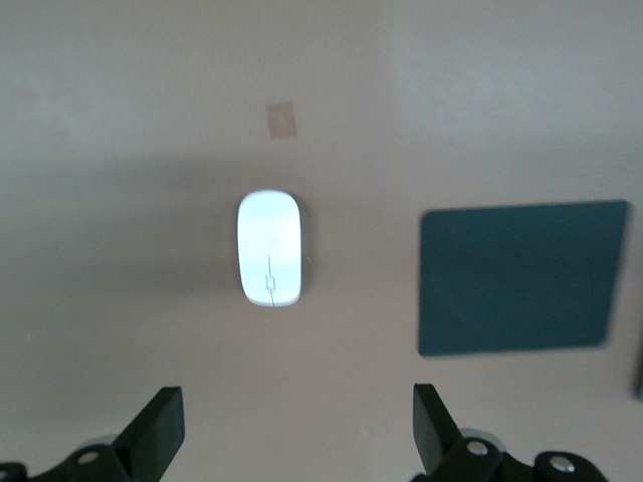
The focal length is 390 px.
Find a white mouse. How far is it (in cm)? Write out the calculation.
Location: (268, 221)
Edge pixels: (269, 190), (269, 305)
Apparent size = 305 - 190 = 115 px
Real size ≈ 11.3 cm
Distance = focal length * real size / apparent size = 390 * 11.3 / 115 = 38.3 cm
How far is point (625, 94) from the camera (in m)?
0.35
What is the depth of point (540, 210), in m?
0.38
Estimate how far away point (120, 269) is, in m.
0.39
